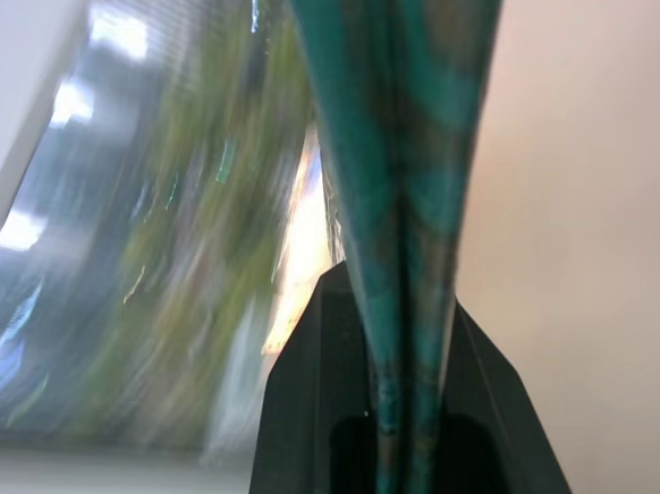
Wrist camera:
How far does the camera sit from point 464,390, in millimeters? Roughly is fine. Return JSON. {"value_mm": 62}
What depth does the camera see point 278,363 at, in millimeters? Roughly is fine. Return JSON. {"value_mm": 65}
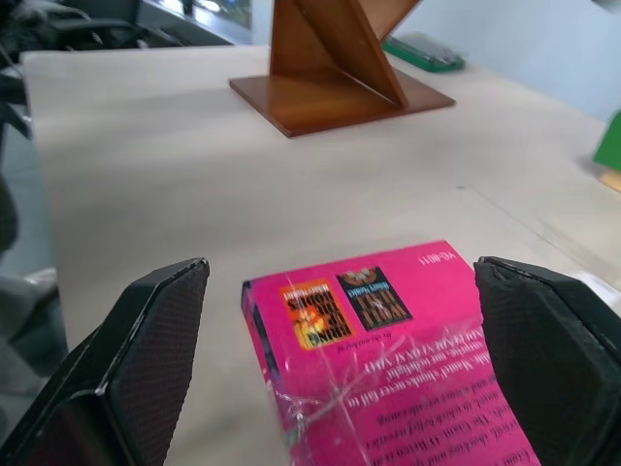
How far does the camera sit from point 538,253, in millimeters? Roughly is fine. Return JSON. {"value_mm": 327}
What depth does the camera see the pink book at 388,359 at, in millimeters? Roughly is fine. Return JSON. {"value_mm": 180}
